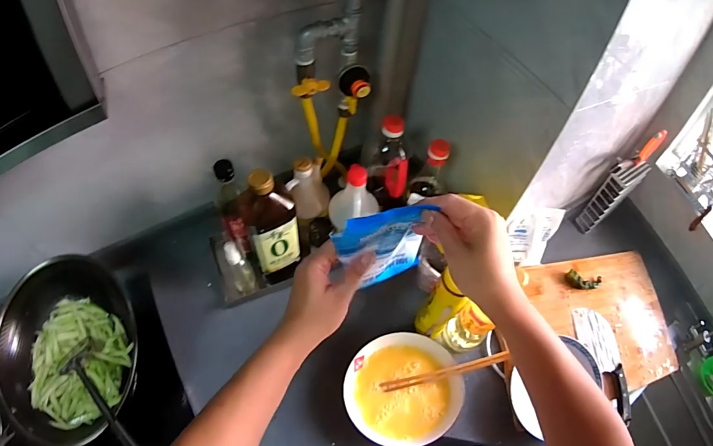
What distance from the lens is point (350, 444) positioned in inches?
23.39

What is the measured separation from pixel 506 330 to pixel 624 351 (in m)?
0.602

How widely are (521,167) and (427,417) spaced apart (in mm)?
448

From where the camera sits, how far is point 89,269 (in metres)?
0.594

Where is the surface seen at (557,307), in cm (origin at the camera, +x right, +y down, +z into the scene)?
(41.7, 17.3, 73.1)

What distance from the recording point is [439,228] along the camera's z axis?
0.382 meters

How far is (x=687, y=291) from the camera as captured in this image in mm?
764

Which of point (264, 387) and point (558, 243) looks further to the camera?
point (558, 243)

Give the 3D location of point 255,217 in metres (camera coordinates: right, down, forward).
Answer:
(-0.154, -0.009, 0.588)

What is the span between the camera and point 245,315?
0.751m

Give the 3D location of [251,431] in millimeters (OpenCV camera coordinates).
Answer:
(-102, 200, 334)

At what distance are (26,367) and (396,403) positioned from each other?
690mm

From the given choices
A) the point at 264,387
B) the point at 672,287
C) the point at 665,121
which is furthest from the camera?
the point at 672,287

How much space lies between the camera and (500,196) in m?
0.663

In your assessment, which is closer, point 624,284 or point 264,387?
point 264,387

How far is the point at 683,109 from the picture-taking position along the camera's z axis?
2.192 ft

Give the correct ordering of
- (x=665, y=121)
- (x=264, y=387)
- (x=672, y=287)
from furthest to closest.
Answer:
(x=672, y=287)
(x=665, y=121)
(x=264, y=387)

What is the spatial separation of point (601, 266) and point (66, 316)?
112.4cm

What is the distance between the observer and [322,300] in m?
0.396

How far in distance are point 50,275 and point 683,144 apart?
4.779 feet

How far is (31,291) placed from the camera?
0.550m

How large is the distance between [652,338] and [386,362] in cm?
64.3
